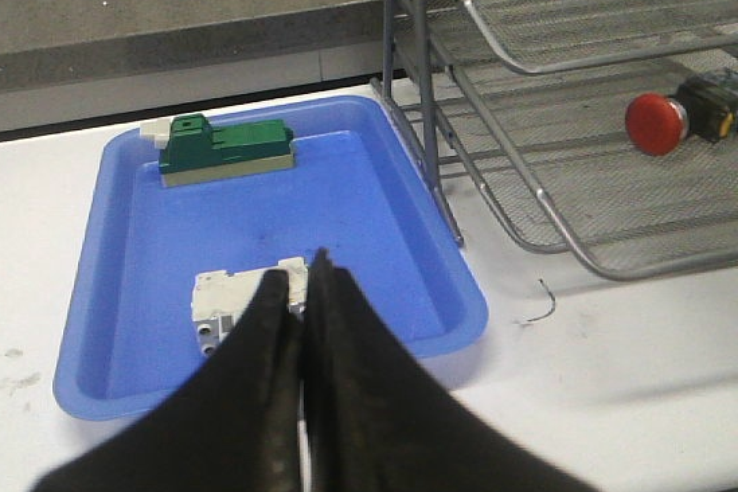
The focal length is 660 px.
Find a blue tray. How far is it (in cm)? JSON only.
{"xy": [354, 198], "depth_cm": 54.7}
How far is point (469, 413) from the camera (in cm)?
7.4
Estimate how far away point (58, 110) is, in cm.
69.9
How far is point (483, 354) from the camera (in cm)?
40.5
